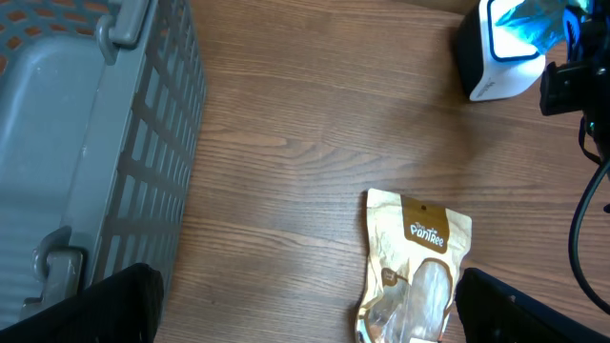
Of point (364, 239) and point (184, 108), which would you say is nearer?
point (184, 108)

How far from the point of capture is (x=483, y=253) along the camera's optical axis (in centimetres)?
41.4

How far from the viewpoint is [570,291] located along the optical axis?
41.7cm

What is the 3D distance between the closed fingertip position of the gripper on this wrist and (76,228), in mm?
115

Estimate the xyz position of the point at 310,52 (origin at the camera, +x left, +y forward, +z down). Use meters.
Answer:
(-0.005, 0.444, -0.172)

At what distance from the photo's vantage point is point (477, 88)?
421mm

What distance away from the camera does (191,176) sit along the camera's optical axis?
0.395 meters

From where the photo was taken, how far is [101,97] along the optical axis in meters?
0.156

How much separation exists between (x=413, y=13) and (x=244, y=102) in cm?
29.5

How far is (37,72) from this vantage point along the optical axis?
0.388 metres

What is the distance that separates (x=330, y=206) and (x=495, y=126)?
274mm

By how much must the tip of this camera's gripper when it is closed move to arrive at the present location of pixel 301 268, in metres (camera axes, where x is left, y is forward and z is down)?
(0.006, 0.292, 0.086)

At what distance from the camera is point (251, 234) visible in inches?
15.31

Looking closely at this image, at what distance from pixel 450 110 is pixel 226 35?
0.339 meters

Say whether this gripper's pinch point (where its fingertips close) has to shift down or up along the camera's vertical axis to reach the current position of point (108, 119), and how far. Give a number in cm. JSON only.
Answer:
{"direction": "up", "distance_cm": 6.0}

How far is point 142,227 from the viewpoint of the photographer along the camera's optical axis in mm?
222

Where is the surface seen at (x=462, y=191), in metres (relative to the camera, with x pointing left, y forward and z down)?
(-0.217, 0.428, 0.026)

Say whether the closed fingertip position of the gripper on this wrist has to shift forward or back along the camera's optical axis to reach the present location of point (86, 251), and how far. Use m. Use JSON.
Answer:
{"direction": "forward", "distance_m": 0.044}

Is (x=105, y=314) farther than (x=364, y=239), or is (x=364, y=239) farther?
(x=364, y=239)

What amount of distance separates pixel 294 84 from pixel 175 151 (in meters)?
0.207

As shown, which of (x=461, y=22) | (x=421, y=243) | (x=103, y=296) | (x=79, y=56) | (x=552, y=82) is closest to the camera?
(x=103, y=296)

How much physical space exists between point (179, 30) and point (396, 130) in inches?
11.91

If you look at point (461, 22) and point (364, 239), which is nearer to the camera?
point (364, 239)

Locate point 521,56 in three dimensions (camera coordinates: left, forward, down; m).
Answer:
(-0.277, 0.394, -0.149)

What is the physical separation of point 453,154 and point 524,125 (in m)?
0.127

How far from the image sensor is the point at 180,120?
287 mm

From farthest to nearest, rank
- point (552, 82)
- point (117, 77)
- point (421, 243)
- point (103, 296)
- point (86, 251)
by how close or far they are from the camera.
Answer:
point (421, 243)
point (552, 82)
point (117, 77)
point (86, 251)
point (103, 296)
